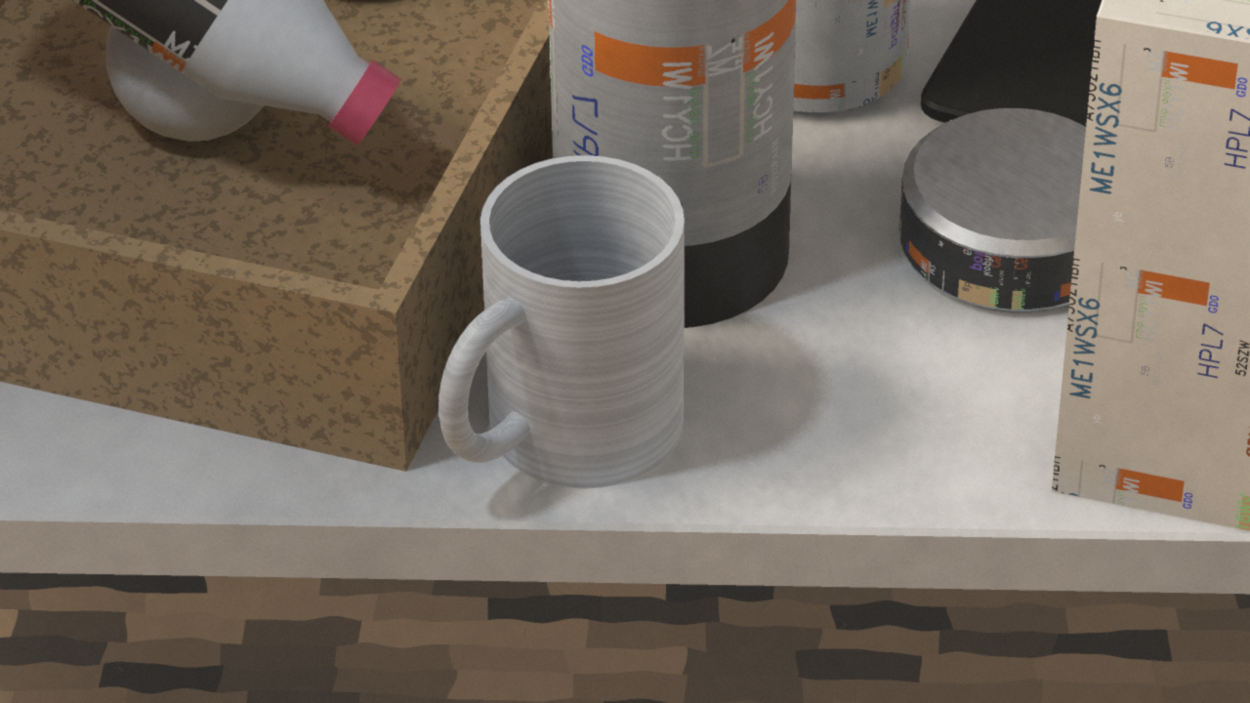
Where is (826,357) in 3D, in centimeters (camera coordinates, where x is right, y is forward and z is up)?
(7.4, 136.4, -0.2)

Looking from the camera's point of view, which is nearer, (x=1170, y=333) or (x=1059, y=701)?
(x=1170, y=333)

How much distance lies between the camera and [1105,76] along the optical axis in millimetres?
1185

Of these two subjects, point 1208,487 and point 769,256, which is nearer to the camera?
point 1208,487

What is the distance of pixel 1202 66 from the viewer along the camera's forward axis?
117.2cm

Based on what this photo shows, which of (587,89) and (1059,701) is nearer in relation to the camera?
(587,89)

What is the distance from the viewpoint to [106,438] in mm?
1336

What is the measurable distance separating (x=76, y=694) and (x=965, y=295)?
116.9cm

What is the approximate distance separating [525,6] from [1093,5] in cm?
22.9

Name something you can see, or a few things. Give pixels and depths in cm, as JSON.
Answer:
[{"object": "can", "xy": [995, 208], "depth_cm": 137.2}]

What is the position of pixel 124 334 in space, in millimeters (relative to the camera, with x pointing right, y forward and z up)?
(-177, 1321, 6)

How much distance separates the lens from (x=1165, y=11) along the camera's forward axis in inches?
46.12

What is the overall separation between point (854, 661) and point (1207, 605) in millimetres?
239

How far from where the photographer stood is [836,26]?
4.701 ft

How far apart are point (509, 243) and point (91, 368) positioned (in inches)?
6.28

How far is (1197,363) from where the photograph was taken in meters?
1.253

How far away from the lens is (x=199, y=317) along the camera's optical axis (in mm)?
1304

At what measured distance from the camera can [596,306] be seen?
49.52 inches
